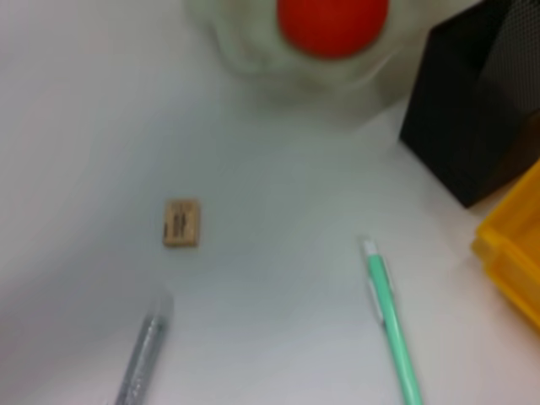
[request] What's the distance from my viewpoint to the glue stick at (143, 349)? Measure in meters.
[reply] It's about 0.314 m away.
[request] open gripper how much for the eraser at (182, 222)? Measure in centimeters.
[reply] Just about 2.4 cm.
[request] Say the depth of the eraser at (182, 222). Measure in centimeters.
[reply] Close to 33.8 cm.
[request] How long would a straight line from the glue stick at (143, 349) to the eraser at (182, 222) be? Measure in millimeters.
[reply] It comes to 83 mm.
